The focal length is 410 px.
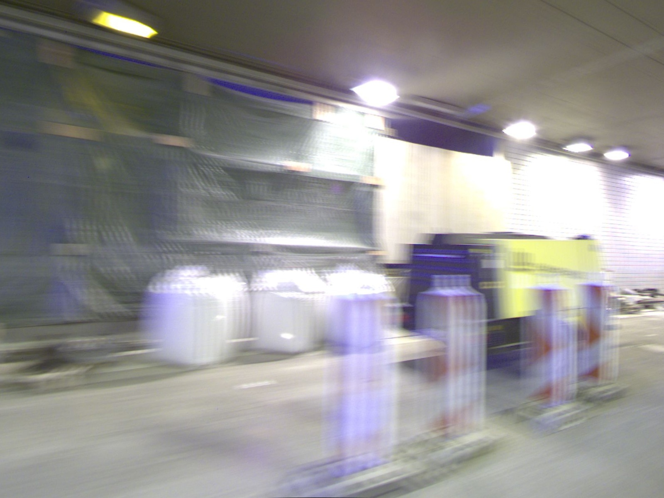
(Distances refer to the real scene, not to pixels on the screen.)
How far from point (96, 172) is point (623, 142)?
514 inches

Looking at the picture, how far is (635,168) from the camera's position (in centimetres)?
1394

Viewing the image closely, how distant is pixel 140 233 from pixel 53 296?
4.58 ft

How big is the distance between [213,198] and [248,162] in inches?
33.1

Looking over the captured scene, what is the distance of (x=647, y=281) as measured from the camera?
46.7 ft

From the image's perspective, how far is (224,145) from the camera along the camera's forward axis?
6.87 meters

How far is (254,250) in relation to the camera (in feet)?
23.2

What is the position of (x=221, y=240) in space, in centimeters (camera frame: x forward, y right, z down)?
(674, -184, -14)

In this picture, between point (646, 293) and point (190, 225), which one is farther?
point (646, 293)

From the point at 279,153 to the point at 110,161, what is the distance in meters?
2.74

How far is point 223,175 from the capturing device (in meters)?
6.80

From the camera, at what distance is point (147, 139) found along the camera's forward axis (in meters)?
6.11

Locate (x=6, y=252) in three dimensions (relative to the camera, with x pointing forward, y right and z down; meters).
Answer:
(5.21, -4.22, 0.05)

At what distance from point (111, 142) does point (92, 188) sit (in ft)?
2.26

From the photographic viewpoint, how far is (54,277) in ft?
17.8

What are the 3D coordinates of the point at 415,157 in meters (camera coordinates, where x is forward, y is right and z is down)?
(8.93, 1.80, -1.91)

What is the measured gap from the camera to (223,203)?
271 inches

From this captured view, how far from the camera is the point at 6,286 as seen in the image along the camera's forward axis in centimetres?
518

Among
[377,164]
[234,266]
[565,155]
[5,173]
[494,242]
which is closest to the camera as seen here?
[494,242]

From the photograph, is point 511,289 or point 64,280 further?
point 64,280

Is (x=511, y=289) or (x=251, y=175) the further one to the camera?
(x=251, y=175)

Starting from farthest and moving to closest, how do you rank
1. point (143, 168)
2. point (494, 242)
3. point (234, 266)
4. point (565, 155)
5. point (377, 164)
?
point (565, 155) → point (377, 164) → point (234, 266) → point (143, 168) → point (494, 242)

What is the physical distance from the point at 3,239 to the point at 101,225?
1154mm
